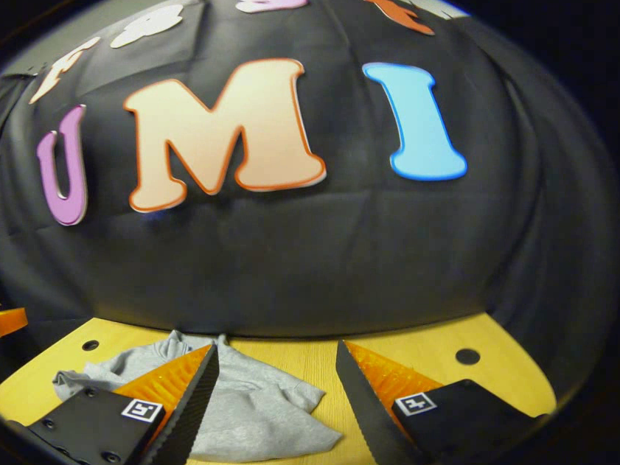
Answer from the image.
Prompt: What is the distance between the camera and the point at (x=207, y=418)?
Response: 20.0 centimeters

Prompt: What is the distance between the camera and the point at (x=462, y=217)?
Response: 42.3 centimeters

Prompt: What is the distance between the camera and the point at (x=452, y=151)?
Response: 40.5 centimeters

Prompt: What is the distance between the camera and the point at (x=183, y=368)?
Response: 9.2 centimeters

